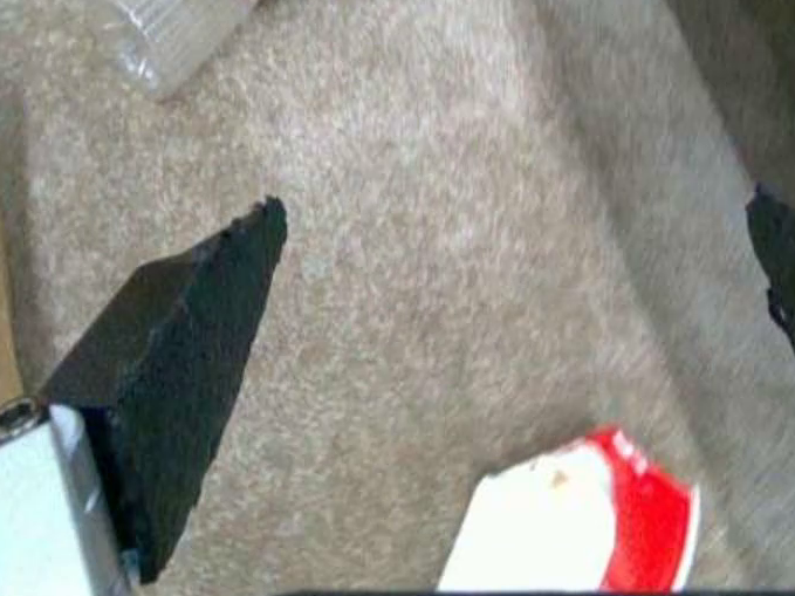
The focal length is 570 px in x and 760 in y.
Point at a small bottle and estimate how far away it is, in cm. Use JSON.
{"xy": [178, 1], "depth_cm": 32.1}
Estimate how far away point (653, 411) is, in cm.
34.5
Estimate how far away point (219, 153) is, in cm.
32.2
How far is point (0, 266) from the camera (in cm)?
24.1
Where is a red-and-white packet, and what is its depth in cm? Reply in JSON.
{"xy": [564, 514], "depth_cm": 28.4}
